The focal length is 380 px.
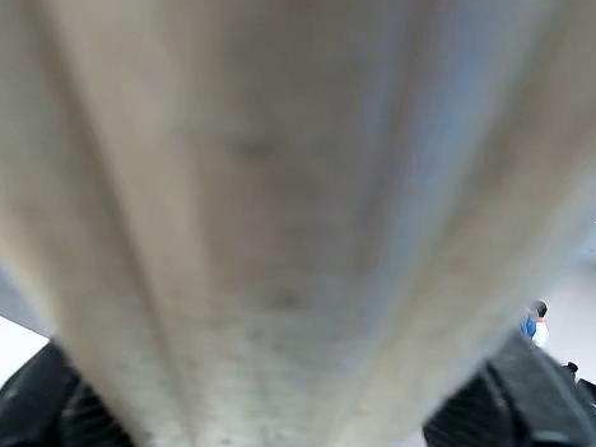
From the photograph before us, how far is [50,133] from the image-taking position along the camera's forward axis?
1.59 inches

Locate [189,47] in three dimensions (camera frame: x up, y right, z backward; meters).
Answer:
(0.018, -0.011, -0.041)

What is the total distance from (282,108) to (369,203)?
0.55 inches

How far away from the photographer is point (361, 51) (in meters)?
0.036

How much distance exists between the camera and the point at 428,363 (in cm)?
5.6

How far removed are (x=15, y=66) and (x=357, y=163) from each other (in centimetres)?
4.2

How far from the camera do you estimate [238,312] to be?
1.88 inches

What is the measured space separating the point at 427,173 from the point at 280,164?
1.5cm

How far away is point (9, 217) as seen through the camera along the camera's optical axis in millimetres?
45

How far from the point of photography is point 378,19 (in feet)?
0.116

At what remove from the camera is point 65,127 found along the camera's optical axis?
0.130 feet

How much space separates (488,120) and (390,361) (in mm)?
34

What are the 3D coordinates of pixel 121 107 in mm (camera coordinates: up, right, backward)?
(11, -18, -38)

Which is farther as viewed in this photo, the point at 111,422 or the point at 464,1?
the point at 111,422

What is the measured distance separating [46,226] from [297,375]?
0.123 feet

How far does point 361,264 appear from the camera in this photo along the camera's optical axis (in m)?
0.046

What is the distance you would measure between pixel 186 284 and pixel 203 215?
1.0 centimetres

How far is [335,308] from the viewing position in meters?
0.048

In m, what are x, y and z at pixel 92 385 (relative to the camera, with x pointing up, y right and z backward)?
(-0.024, -0.031, -0.055)
